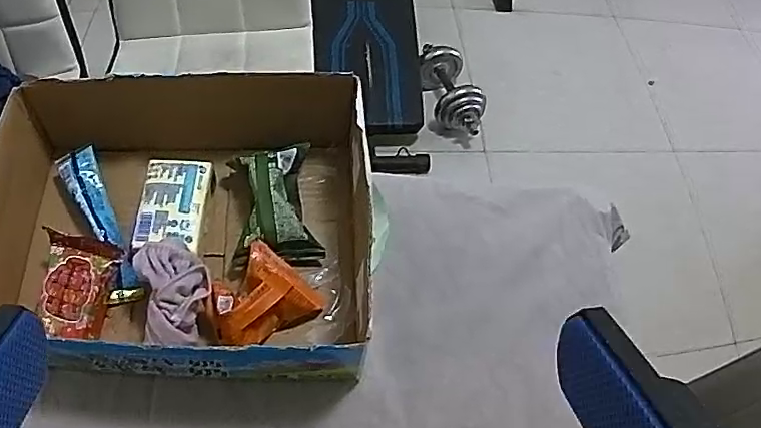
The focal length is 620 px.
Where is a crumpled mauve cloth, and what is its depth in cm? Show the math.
Position in the image: (171, 291)
Endpoints: (148, 298), (210, 285)
Size in pixels = sqrt((210 - 148)^2 + (298 - 285)^2) = 63 px
Physical size: about 5.1 cm
Distance from the camera = focal length * physical size / size in pixels = 620 * 5.1 / 63 = 50.2 cm
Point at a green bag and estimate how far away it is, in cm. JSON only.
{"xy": [274, 201], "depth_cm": 52.6}
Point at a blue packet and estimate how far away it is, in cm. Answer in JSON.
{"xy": [92, 190], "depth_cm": 56.2}
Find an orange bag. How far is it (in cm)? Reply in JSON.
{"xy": [268, 307], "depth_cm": 47.1}
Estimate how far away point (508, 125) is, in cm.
155.8
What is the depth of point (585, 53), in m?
1.737
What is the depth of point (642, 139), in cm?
151.9
